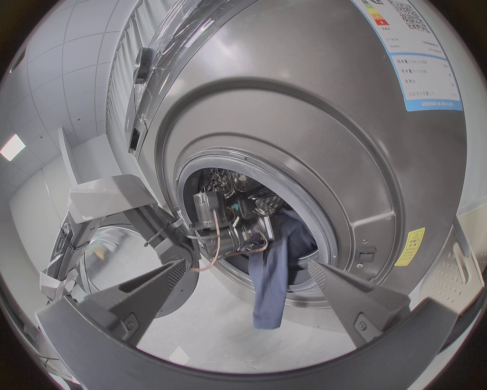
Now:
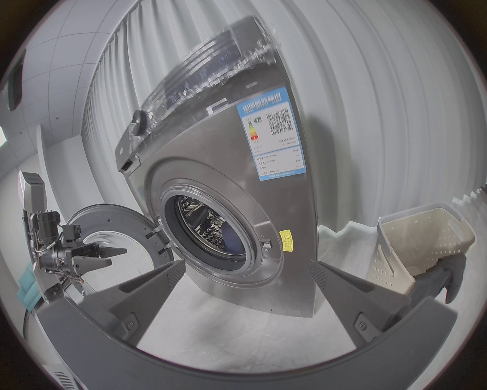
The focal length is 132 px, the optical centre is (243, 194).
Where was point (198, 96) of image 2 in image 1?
out of view
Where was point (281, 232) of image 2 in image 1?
[410, 234]
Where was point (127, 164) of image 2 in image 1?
[135, 138]
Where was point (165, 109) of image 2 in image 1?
[181, 17]
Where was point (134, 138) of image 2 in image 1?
[137, 91]
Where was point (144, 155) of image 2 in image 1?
[151, 111]
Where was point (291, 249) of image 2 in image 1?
[407, 262]
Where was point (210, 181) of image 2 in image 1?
[272, 125]
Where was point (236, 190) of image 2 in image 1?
[343, 137]
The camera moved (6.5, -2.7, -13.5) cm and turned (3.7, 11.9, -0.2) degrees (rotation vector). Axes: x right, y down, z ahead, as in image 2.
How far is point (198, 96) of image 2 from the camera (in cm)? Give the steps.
Match in image 1: out of view, so can't triangulate
Depth by eye ≈ 15.7 cm
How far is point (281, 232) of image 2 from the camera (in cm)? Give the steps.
Match in image 1: (410, 234)
Lens distortion: too large to triangulate
Depth by eye ≈ 22.5 cm
